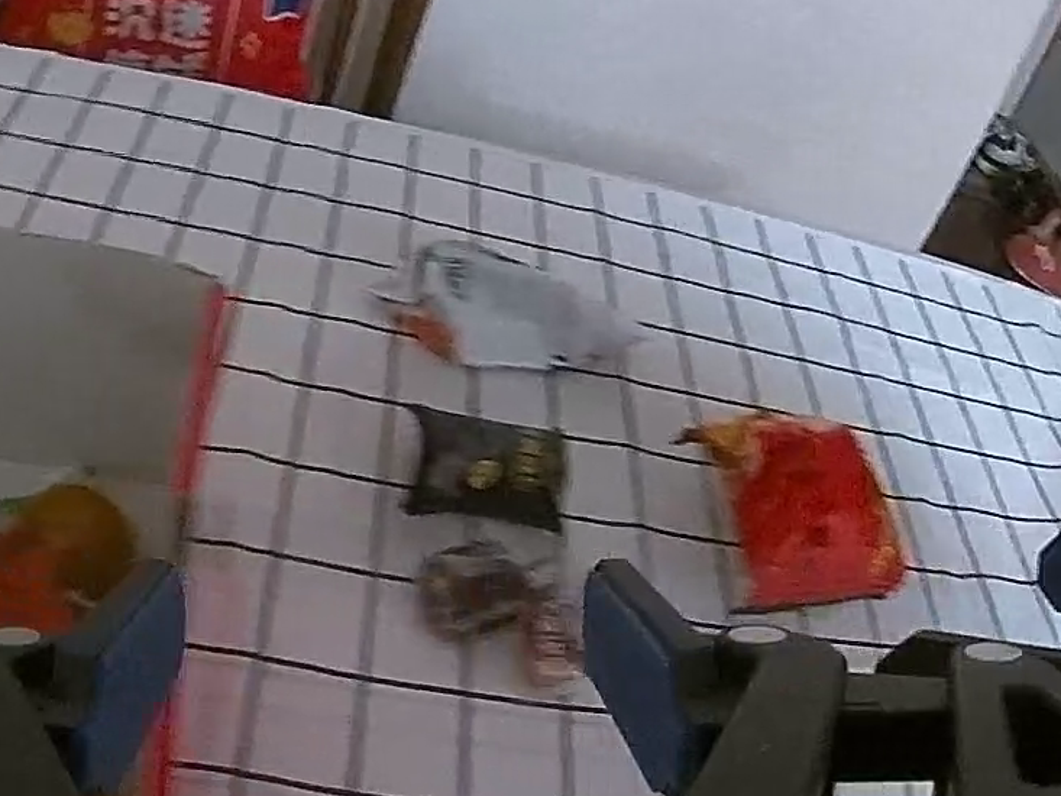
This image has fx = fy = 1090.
Rotate this image 180 degrees: would the red packet at column 804, row 511 then appear higher than the grey packet at column 500, row 316?
yes
If the camera were level and pointing due south, would the red packet at column 804, row 511 be toward the east or west?
west
Where, right or left, would the red packet at column 804, row 511 be in a left-right mirrored copy of the picture?
left
